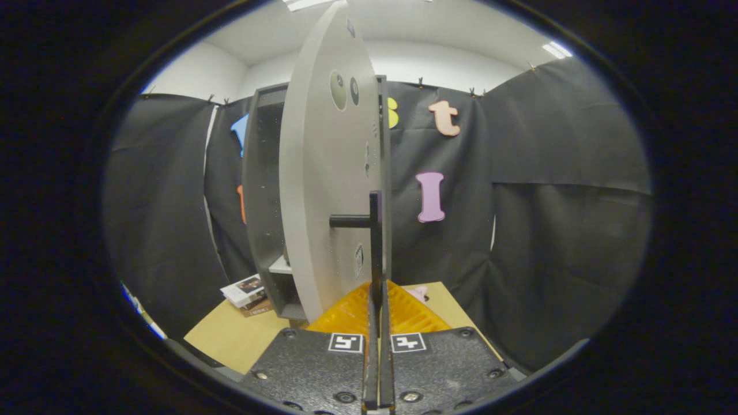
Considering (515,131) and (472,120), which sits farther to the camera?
(472,120)

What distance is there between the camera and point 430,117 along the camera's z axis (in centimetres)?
94.8

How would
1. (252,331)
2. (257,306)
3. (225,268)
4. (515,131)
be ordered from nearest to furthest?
1. (252,331)
2. (257,306)
3. (515,131)
4. (225,268)

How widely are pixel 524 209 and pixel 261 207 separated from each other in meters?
1.184

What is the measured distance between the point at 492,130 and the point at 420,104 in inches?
19.73

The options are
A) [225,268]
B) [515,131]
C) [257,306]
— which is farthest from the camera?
[225,268]

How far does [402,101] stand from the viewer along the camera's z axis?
926mm

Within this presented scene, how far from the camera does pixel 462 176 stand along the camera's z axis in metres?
1.011

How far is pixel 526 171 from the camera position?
29.08 inches

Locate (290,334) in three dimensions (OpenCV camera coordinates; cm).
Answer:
(-3.8, 6.2, 6.3)

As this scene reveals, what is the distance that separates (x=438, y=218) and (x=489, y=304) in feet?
2.679

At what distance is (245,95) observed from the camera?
0.803 metres

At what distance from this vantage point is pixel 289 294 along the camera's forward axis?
595 mm

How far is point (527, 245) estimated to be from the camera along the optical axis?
0.769 metres

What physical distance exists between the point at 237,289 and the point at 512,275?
1441 mm

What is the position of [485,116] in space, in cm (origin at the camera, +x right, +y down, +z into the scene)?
(74.6, -76.0, 94.5)

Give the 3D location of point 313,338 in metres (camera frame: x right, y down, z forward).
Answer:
(-0.027, 0.062, 0.062)

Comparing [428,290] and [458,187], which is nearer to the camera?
[428,290]

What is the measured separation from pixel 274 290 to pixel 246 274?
67.8cm

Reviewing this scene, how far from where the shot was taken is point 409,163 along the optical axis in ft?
3.194

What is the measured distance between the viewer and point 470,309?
1.162 metres

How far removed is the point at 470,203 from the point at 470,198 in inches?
1.42

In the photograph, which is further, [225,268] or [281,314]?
[225,268]
